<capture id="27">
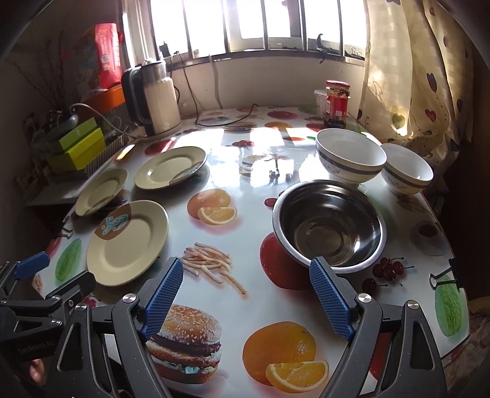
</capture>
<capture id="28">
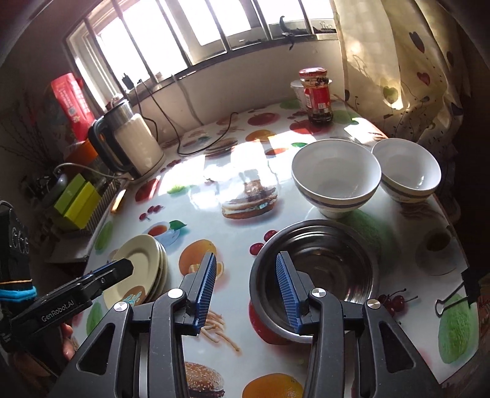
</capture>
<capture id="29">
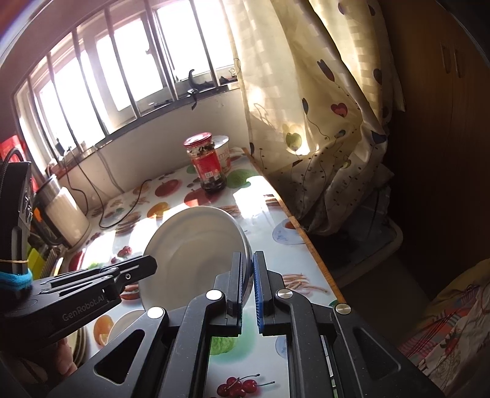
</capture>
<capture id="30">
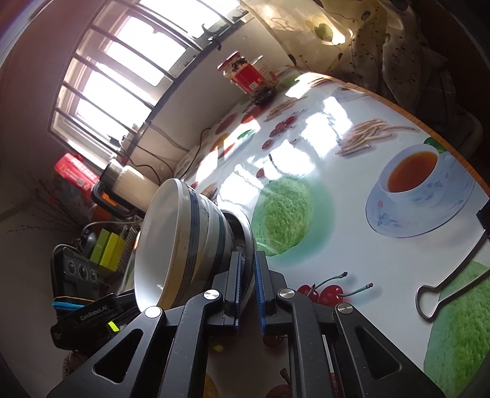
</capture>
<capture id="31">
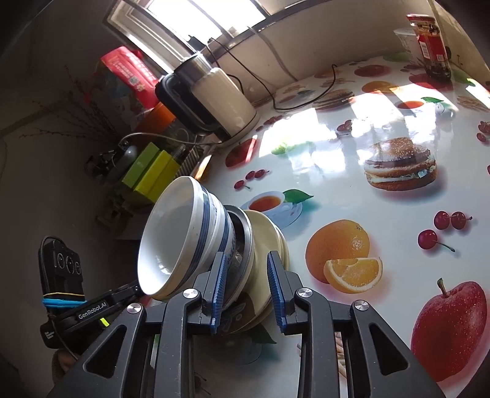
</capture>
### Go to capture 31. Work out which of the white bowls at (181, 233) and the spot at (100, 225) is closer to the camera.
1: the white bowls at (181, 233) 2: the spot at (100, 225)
1: the white bowls at (181, 233)

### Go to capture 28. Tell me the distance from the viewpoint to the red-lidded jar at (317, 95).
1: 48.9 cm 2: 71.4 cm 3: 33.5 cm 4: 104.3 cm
3: 33.5 cm

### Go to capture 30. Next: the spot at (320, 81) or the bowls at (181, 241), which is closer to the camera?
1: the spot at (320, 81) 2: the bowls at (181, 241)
2: the bowls at (181, 241)

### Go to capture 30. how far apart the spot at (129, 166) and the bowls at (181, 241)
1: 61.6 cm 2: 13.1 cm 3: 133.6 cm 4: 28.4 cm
1: 61.6 cm

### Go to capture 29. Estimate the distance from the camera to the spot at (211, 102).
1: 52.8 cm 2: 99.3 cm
1: 52.8 cm

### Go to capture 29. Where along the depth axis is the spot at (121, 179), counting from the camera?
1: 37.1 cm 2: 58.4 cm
2: 58.4 cm

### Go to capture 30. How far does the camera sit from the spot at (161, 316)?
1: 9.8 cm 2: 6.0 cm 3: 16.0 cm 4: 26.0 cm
2: 6.0 cm

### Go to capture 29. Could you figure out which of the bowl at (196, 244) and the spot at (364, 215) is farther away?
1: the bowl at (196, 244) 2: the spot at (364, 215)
2: the spot at (364, 215)

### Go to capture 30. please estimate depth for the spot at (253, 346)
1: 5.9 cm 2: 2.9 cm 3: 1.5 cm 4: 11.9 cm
4: 11.9 cm

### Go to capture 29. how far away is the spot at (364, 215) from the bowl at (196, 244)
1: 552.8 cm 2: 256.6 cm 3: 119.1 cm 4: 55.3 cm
4: 55.3 cm

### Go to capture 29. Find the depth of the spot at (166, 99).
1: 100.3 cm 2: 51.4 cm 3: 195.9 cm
2: 51.4 cm

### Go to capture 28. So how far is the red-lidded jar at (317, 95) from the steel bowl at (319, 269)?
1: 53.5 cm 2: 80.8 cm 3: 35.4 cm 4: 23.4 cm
3: 35.4 cm

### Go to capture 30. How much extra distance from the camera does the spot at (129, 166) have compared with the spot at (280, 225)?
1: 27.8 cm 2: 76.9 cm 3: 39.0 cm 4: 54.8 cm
3: 39.0 cm

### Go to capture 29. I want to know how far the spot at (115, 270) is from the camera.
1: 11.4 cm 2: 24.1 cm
1: 11.4 cm

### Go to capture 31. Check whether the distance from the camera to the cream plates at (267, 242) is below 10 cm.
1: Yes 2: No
2: No

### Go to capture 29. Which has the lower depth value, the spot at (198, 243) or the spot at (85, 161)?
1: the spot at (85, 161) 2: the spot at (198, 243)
2: the spot at (198, 243)

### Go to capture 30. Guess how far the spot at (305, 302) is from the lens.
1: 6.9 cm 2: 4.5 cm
1: 6.9 cm

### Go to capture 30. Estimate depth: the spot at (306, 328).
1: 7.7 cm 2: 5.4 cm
2: 5.4 cm

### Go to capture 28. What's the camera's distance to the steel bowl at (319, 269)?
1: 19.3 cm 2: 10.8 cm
1: 19.3 cm

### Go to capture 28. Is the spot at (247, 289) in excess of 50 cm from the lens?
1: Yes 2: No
2: No

